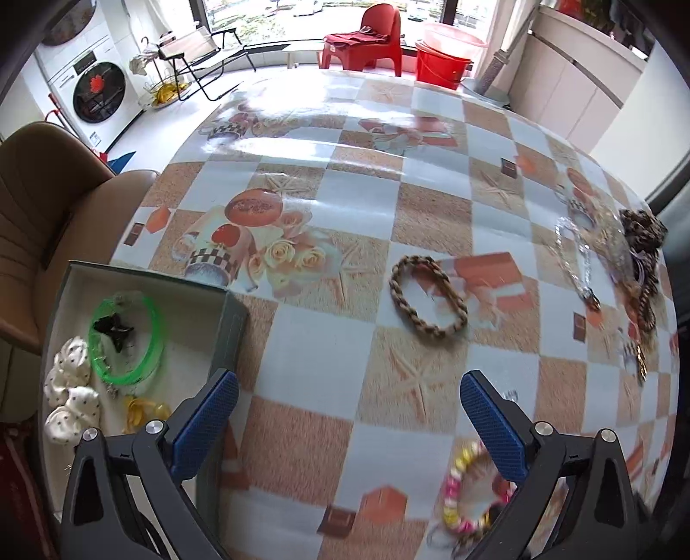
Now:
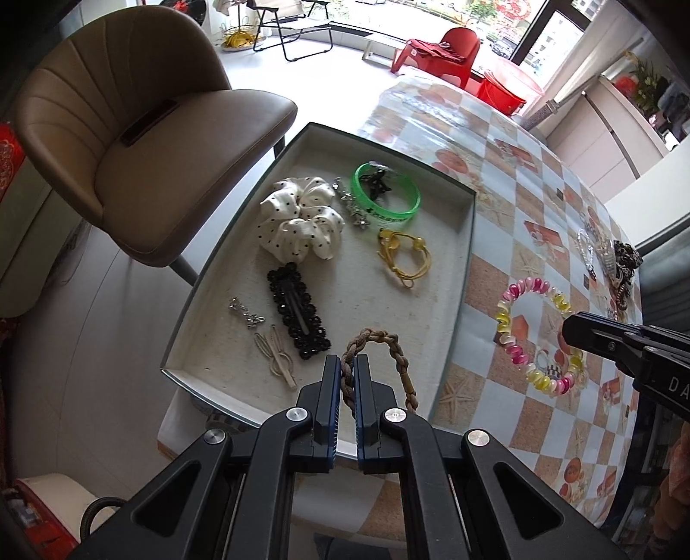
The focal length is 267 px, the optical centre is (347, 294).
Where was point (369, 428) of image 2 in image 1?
on the gripper
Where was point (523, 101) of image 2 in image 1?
[467, 61]
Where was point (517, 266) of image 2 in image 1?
[380, 390]
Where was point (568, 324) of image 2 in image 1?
moved
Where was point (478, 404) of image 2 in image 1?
out of view
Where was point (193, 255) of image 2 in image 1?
hidden
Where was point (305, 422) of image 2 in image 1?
on the gripper
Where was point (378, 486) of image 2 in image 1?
out of view
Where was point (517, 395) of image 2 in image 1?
out of view
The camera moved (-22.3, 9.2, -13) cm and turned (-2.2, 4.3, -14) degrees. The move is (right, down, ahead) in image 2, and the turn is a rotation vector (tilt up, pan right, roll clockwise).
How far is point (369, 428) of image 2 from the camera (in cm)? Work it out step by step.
In image 1: it moves with the camera, so can't triangulate
Depth ≈ 7.6 cm
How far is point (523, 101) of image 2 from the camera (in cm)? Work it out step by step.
In image 1: (467, 61)
Lens distortion: too large to triangulate
Depth ≈ 106.3 cm
